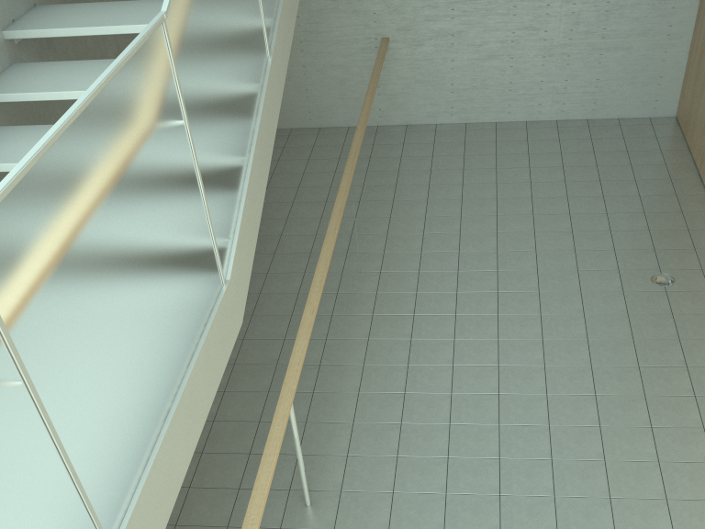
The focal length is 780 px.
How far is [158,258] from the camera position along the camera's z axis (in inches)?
112

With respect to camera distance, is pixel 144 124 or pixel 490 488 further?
pixel 490 488

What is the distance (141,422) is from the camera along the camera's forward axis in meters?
2.57

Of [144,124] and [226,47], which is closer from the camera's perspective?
[144,124]

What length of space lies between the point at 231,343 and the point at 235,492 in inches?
60.8

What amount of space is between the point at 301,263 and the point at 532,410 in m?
2.71

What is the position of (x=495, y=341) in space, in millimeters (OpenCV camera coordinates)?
(1051, 541, 5866)

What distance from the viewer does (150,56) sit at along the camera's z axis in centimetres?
293

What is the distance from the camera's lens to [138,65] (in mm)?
2818

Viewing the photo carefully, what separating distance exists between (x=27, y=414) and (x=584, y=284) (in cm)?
524

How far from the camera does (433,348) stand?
585cm

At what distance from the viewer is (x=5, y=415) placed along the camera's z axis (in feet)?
5.97

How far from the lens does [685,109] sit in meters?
8.73

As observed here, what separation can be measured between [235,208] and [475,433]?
2199 mm

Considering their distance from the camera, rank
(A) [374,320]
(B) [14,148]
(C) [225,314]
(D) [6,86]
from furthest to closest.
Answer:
(A) [374,320] > (D) [6,86] > (B) [14,148] > (C) [225,314]

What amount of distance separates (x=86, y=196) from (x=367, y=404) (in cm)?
329

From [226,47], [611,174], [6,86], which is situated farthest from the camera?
[611,174]

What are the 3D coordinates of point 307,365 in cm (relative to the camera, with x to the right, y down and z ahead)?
(-33, 71, 579)

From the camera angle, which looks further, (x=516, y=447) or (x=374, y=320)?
(x=374, y=320)

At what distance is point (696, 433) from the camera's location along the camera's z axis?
4.81m

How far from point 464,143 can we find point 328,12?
6.09 feet

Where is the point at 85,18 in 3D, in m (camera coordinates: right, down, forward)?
(-1.48, -1.29, 5.06)

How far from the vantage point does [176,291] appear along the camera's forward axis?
9.79 feet
